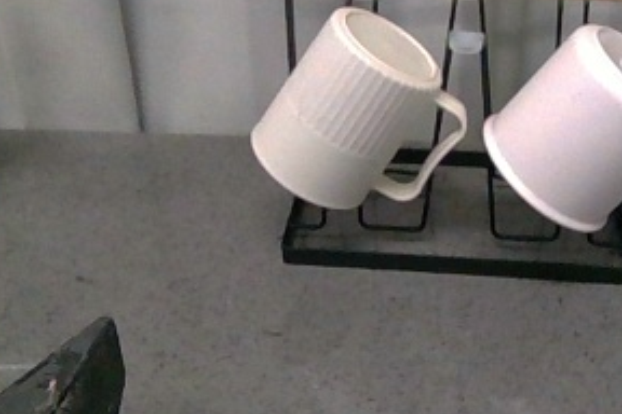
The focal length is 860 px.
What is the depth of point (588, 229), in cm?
49.7
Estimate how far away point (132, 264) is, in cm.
56.1
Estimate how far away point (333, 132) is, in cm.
49.0
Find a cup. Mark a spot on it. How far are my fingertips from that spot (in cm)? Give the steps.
Where the fingertips would meet: at (455, 341), depth ≈ 10.0 cm
Cup: at (366, 83), depth ≈ 47.6 cm
Forward = object depth - fingertip depth = 47.6 - 10.0 = 37.6 cm
Right of the fingertips ≈ -2.0 cm
Down from the fingertips ≈ -5.9 cm
Distance = √(forward² + right² + down²) = √(37.6² + (-2.0)² + (-5.9)²) = 38.1 cm
